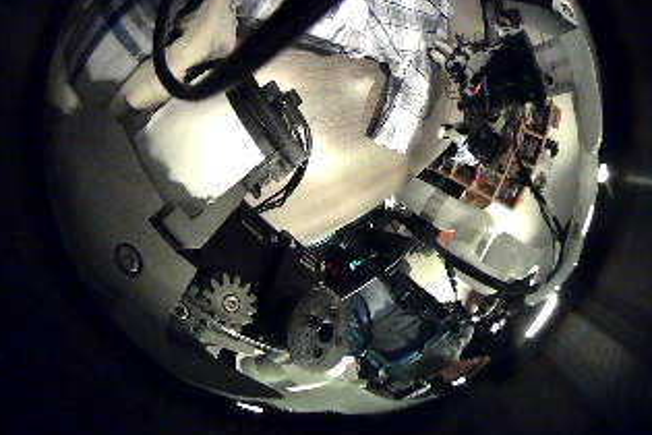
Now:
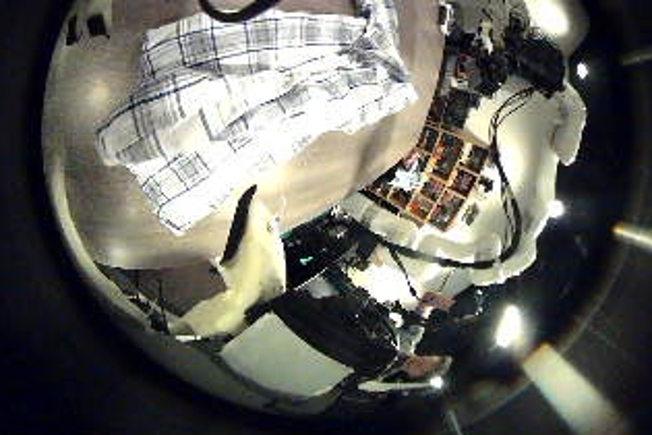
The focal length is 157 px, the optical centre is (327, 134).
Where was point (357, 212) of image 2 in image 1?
[416, 202]
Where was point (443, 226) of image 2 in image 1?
[512, 203]
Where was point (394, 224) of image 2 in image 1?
[464, 216]
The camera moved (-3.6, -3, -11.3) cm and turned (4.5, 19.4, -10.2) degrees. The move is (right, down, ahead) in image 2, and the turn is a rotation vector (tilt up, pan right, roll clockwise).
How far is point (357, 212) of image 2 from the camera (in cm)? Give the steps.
Same point in image 1: (416, 202)
Lens distortion: too large to triangulate
Depth by eye ≈ 53.5 cm
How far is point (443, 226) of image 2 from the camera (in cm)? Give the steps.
Same point in image 1: (512, 203)
Lens distortion: too large to triangulate
Depth by eye ≈ 193.7 cm
